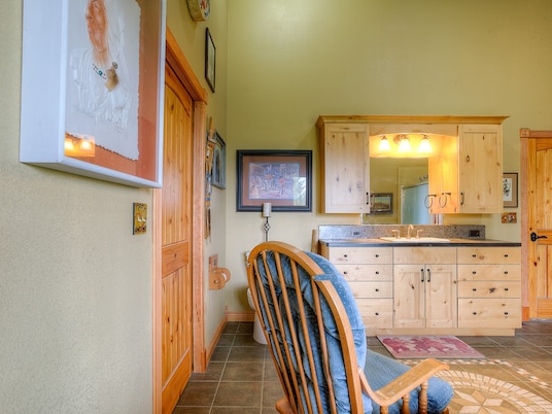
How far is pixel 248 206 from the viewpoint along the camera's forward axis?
3633mm

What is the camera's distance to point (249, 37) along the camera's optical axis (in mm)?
3680

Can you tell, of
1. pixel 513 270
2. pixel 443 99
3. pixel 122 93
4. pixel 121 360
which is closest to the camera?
pixel 122 93

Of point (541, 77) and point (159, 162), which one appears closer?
point (159, 162)

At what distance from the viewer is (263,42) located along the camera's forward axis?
3.69 m

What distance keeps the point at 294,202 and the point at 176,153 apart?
72.9 inches

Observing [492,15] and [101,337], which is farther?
[492,15]

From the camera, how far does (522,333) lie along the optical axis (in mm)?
3294

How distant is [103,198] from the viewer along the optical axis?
1.01 metres

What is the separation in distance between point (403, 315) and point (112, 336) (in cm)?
273

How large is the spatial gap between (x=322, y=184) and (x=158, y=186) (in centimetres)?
248

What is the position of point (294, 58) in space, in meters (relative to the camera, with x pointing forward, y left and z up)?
(3.70, -0.20, 1.67)

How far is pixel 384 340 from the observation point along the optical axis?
9.89ft

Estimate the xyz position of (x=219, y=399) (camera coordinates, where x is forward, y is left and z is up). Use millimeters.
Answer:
(2036, 350, -1193)

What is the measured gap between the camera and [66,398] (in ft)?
2.68

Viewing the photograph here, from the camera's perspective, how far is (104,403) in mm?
1024

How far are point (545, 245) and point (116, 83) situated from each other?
456 centimetres

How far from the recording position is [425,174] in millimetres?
3799

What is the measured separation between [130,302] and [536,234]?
4.30 m

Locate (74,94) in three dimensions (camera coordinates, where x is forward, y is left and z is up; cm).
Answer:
(73, 45, 25)

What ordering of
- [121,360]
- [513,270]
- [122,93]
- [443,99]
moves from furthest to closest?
1. [443,99]
2. [513,270]
3. [121,360]
4. [122,93]

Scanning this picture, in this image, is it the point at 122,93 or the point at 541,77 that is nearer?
the point at 122,93

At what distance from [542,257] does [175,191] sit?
13.3 ft
